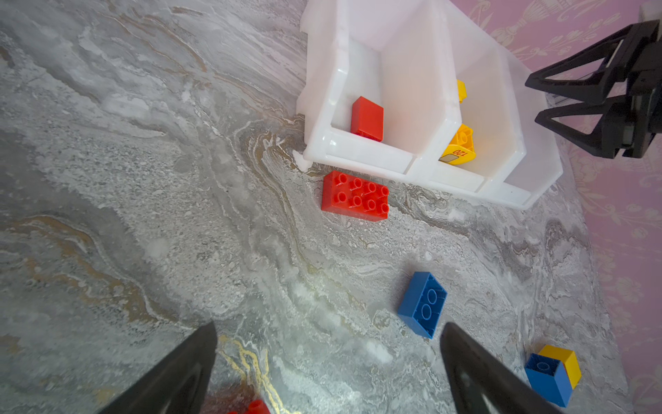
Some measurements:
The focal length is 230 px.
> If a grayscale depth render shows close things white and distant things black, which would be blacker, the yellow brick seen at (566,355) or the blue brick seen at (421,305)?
The yellow brick
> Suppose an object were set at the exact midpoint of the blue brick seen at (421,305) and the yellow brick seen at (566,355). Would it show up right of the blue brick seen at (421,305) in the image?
Yes
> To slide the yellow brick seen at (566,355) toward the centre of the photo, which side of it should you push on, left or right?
Right
